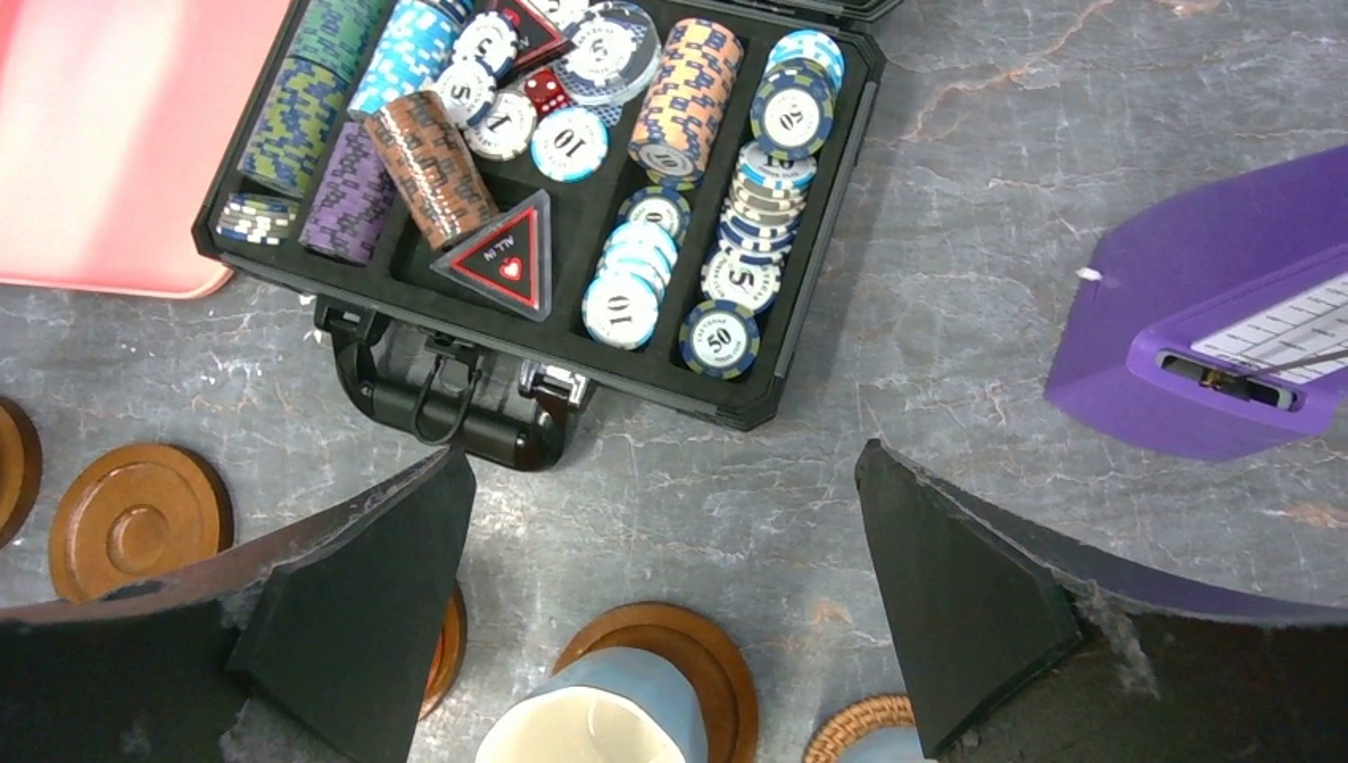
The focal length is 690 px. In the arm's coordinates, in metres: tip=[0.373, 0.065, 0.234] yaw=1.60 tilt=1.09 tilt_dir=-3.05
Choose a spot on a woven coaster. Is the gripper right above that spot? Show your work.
Woven coaster: at (883, 711)
Spot straight below the gripper: (716, 497)
Offset right in the image: about 0.081 m
Offset up in the image: about -0.103 m
Image right, in the arm's axes = (cos(yaw), sin(yaw)) = (cos(1.60), sin(1.60)) = (-0.029, 1.000)
Image up, in the arm's axes = (-sin(yaw), cos(yaw)) = (-1.000, -0.029)
Move = offset right * image right + offset up * image up = 0.081 * (-0.029, 1.000) + (-0.103) * (-1.000, -0.029) = (0.101, 0.084) m
Goal = tip + move = (0.373, 0.065) + (0.101, 0.084) = (0.474, 0.149) m
Distance to move = sqrt(0.101^2 + 0.084^2) = 0.131 m
Lined up (within 0.02 m)? 0.131 >= 0.02, so no
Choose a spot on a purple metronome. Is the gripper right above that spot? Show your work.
Purple metronome: at (1200, 364)
Spot straight below the gripper: (716, 497)
Offset right in the image: about 0.214 m
Offset up in the image: about 0.055 m
Image right, in the arm's axes = (cos(yaw), sin(yaw)) = (cos(1.60), sin(1.60)) = (-0.029, 1.000)
Image up, in the arm's axes = (-sin(yaw), cos(yaw)) = (-1.000, -0.029)
Move = offset right * image right + offset up * image up = 0.214 * (-0.029, 1.000) + 0.055 * (-1.000, -0.029) = (-0.061, 0.212) m
Goal = tip + move = (0.373, 0.065) + (-0.061, 0.212) = (0.312, 0.277) m
Distance to move = sqrt((-0.061)^2 + 0.212^2) = 0.221 m
Lined up (within 0.02 m)? 0.221 >= 0.02, so no
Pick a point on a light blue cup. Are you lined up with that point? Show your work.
Light blue cup: at (611, 714)
Spot straight below the gripper: (716, 497)
Offset right in the image: about -0.033 m
Offset up in the image: about -0.081 m
Image right, in the arm's axes = (cos(yaw), sin(yaw)) = (cos(1.60), sin(1.60)) = (-0.029, 1.000)
Image up, in the arm's axes = (-sin(yaw), cos(yaw)) = (-1.000, -0.029)
Move = offset right * image right + offset up * image up = -0.033 * (-0.029, 1.000) + (-0.081) * (-1.000, -0.029) = (0.082, -0.031) m
Goal = tip + move = (0.373, 0.065) + (0.082, -0.031) = (0.455, 0.034) m
Distance to move = sqrt(0.082^2 + (-0.031)^2) = 0.088 m
Lined up (within 0.02 m)? 0.088 >= 0.02, so no
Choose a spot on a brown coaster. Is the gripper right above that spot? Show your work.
Brown coaster: at (142, 523)
Spot straight below the gripper: (716, 497)
Offset right in the image: about -0.336 m
Offset up in the image: about -0.015 m
Image right, in the arm's axes = (cos(yaw), sin(yaw)) = (cos(1.60), sin(1.60)) = (-0.029, 1.000)
Image up, in the arm's axes = (-sin(yaw), cos(yaw)) = (-1.000, -0.029)
Move = offset right * image right + offset up * image up = -0.336 * (-0.029, 1.000) + (-0.015) * (-1.000, -0.029) = (0.025, -0.336) m
Goal = tip + move = (0.373, 0.065) + (0.025, -0.336) = (0.398, -0.271) m
Distance to move = sqrt(0.025^2 + (-0.336)^2) = 0.337 m
Lined up (within 0.02 m)? 0.337 >= 0.02, so no
